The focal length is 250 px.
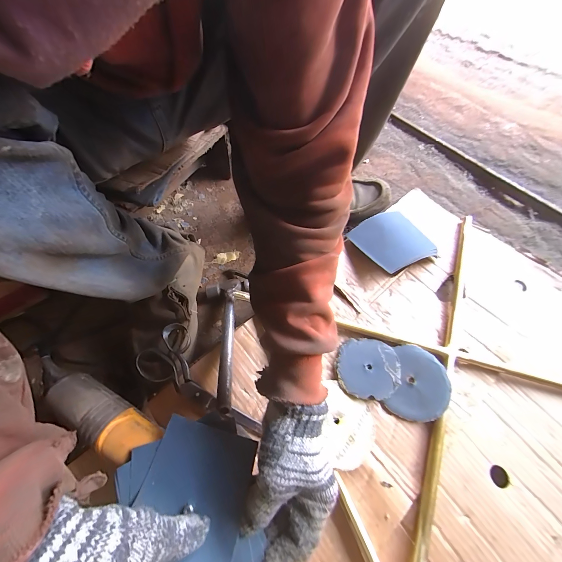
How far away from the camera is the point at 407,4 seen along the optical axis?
0.249 metres

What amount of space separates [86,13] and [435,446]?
0.489m

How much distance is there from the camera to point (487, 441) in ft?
1.162

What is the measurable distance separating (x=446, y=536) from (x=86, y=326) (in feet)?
2.071

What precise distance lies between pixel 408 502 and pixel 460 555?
7.1cm

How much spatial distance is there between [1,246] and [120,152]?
0.753ft

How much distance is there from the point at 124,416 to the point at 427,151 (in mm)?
885

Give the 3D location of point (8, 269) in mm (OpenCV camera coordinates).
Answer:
(-183, -8, 168)

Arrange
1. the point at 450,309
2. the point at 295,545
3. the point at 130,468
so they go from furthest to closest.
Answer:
the point at 450,309, the point at 130,468, the point at 295,545

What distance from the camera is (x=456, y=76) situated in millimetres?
1130

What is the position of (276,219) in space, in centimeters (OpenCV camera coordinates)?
(-0.4, -5.9, 24.1)

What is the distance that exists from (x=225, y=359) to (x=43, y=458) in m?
0.209

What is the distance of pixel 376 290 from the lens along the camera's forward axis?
463mm

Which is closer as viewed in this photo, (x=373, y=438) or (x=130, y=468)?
(x=130, y=468)

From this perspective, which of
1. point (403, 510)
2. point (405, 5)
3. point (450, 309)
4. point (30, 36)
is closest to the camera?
point (30, 36)

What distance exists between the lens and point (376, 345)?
1.344 ft

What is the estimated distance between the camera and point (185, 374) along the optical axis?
1.257ft

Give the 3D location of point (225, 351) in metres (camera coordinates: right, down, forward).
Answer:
(-0.085, 0.108, 0.385)

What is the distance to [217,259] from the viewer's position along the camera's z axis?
1.797 ft

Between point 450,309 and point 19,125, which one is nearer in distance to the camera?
point 19,125

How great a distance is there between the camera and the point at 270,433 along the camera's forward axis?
0.242 m

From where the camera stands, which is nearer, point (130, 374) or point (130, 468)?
point (130, 468)

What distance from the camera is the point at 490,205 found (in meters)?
0.600
